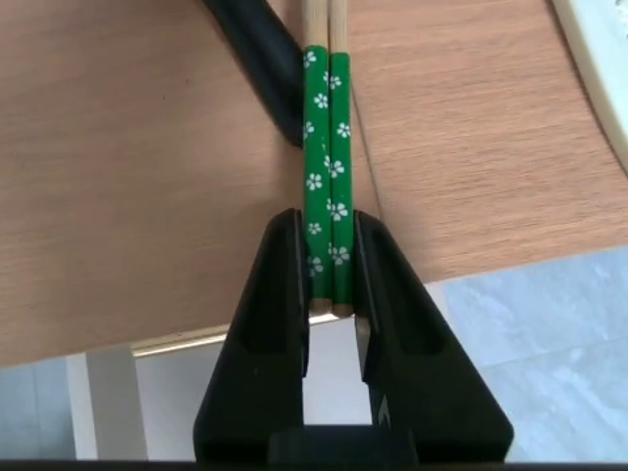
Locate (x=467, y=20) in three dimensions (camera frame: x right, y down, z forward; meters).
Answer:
(0.058, -0.081, 0.162)

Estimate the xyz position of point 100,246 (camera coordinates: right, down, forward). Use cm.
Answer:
(-7.0, 0.4, 13.5)

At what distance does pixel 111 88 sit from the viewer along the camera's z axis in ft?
0.48

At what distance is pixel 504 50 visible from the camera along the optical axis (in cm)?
16.1

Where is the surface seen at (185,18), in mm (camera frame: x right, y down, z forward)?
(-48, -80, 154)

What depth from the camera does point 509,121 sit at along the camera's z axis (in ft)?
0.51

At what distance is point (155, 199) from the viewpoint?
140 millimetres

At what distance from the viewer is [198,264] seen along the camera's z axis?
0.14m

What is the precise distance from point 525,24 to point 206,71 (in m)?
0.12

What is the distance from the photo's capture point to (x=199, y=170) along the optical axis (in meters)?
0.14

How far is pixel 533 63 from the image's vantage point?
16.1 cm

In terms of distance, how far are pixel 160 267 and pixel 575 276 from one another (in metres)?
1.00

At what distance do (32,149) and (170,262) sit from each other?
63 mm

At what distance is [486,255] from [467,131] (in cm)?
4.5

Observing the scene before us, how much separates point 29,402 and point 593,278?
3.933 ft

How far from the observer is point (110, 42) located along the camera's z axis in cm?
15.0

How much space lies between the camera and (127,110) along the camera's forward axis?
14.5 cm

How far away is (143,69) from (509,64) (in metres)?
0.13
